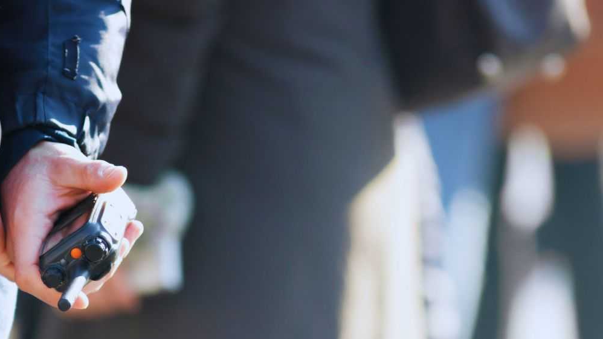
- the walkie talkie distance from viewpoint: 1.29 m
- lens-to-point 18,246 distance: 1.32 m
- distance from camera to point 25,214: 1.33 m
